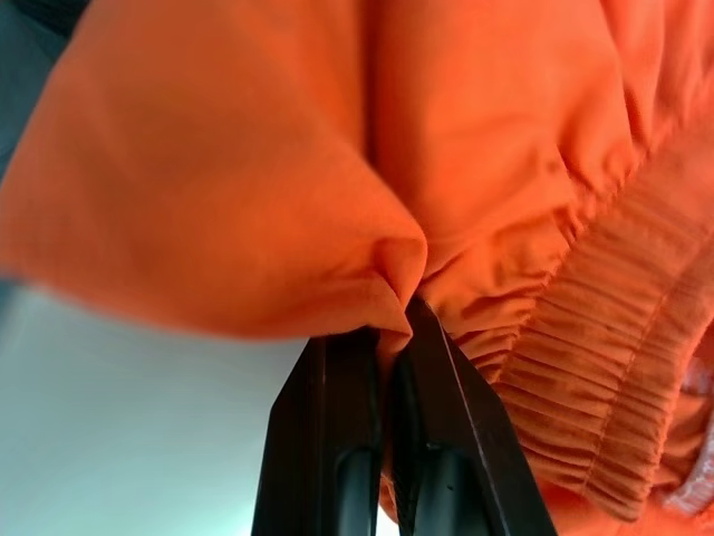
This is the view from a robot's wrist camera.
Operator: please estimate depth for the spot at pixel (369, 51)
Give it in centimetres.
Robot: Around 7.0 centimetres.
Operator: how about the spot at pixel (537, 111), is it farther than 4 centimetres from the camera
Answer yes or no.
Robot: Yes.
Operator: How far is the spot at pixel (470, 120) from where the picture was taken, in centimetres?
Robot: Around 7.5 centimetres.
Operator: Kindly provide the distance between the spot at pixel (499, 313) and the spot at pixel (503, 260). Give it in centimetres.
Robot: Around 1.1 centimetres.
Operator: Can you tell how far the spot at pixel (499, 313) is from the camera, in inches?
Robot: Around 3.5 inches.
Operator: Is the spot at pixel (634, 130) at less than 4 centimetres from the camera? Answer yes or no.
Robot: No.
